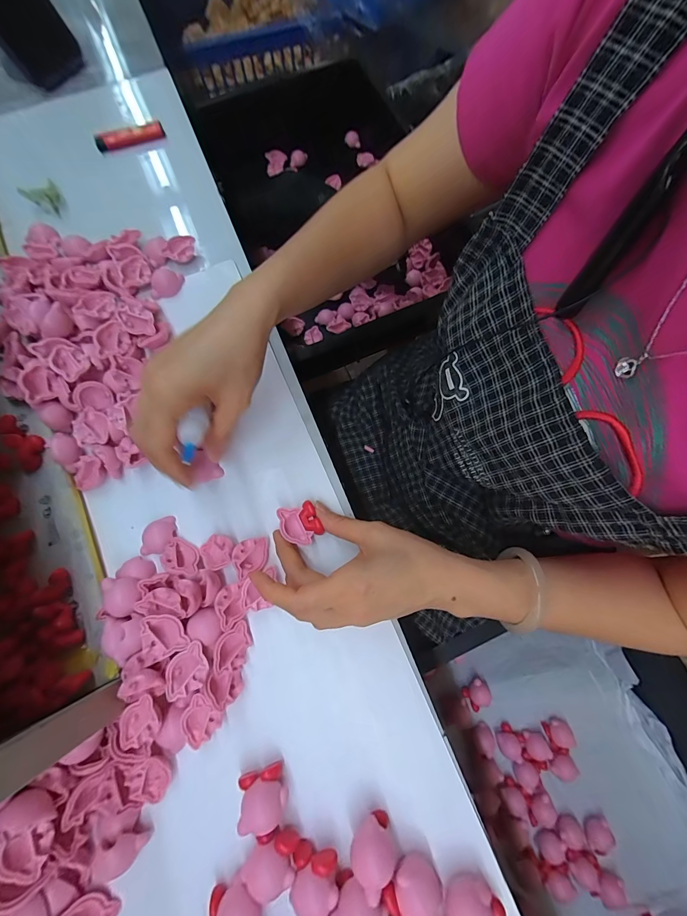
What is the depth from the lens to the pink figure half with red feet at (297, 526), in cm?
29.8
